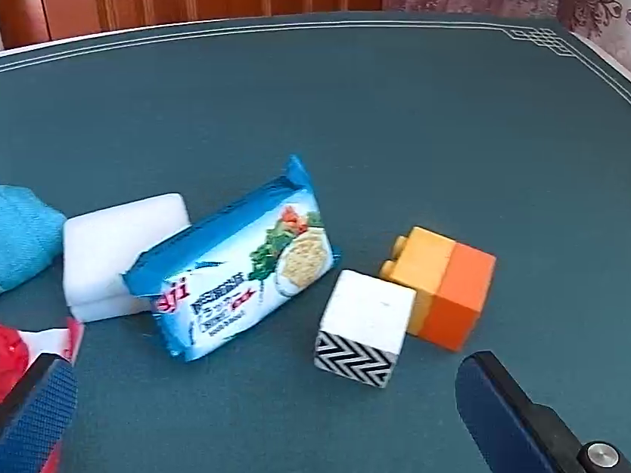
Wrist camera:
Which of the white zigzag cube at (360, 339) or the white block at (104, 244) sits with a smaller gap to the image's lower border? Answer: the white zigzag cube
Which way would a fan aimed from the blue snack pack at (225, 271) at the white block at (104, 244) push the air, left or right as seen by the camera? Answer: left
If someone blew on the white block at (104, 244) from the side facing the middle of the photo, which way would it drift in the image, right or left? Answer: left
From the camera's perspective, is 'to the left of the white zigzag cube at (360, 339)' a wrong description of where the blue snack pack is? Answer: no
